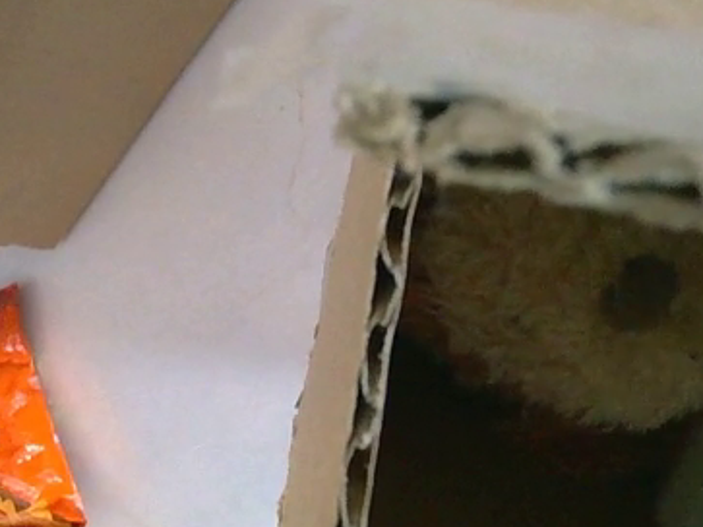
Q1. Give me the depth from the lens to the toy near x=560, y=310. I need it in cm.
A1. 16.7

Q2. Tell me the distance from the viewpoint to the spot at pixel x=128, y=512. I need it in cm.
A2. 40.2

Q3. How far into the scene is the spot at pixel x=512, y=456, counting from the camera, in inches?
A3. 7.7

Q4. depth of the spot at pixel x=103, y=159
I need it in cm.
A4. 35.5

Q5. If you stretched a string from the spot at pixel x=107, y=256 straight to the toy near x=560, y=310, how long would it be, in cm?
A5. 27.6

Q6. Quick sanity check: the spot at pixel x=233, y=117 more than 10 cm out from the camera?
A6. yes

